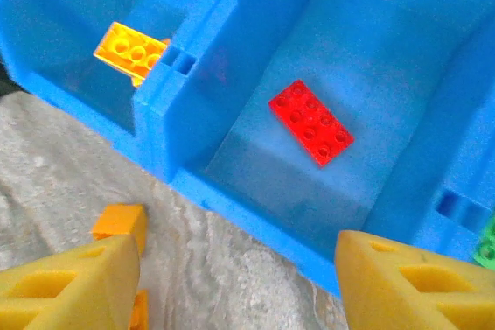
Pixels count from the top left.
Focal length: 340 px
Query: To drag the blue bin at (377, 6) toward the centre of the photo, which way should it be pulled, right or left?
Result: left
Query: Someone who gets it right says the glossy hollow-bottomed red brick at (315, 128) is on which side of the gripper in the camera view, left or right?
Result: right
